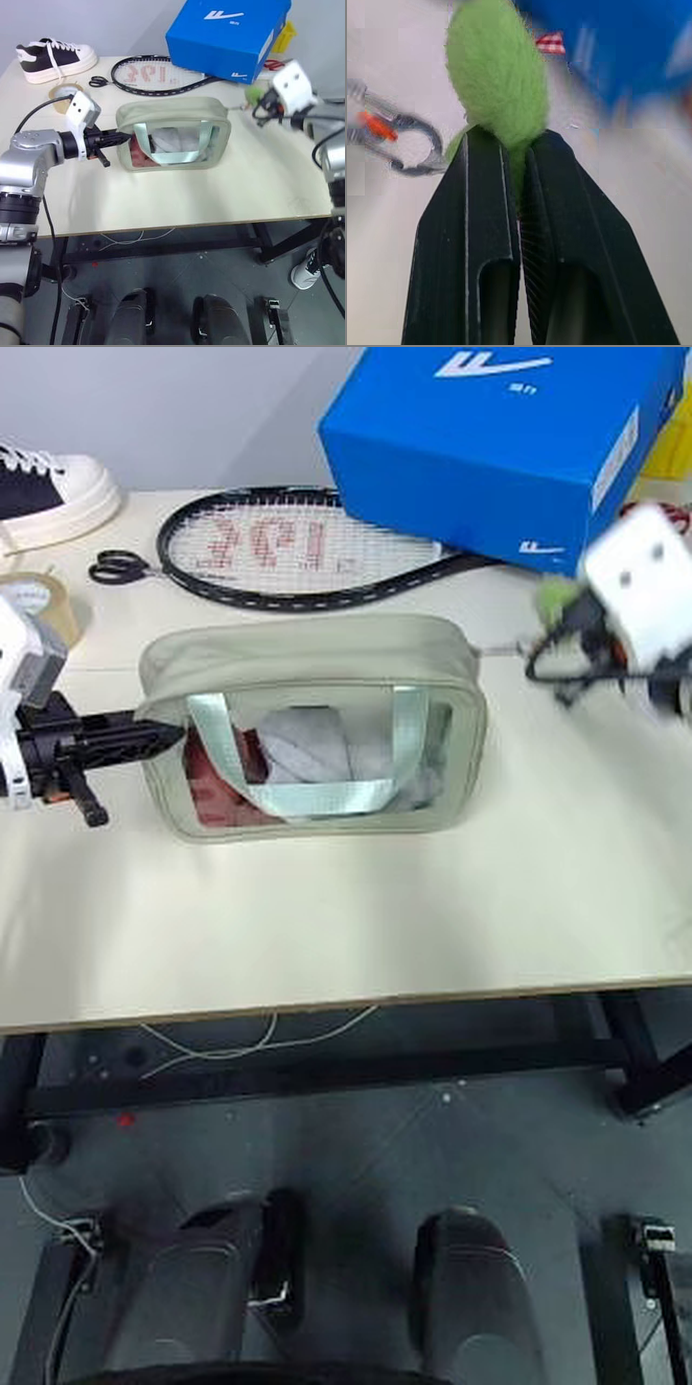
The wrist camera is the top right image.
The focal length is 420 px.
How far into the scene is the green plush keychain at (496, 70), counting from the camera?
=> approx. 83 mm
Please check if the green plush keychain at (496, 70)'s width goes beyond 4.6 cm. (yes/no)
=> no
